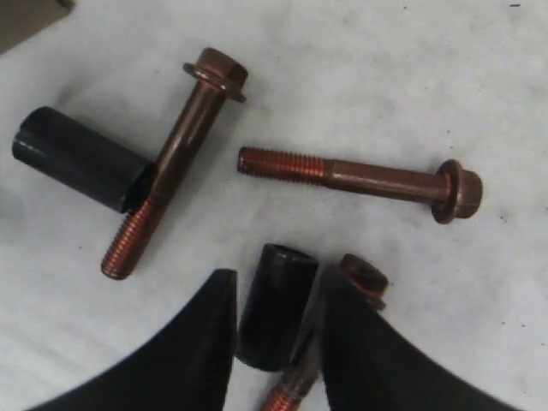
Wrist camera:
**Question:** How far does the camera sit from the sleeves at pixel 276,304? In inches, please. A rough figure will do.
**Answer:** Looks like 5 inches.

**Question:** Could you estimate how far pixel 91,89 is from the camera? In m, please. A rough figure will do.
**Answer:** About 0.13 metres.

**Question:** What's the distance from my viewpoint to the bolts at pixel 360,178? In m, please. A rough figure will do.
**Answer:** That's 0.13 metres.

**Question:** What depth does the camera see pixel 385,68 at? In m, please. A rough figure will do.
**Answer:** I'd estimate 0.14 metres.

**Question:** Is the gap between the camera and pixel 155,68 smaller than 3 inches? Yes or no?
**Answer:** no

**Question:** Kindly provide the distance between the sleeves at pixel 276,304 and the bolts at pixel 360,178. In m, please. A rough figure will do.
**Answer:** About 0.05 metres.

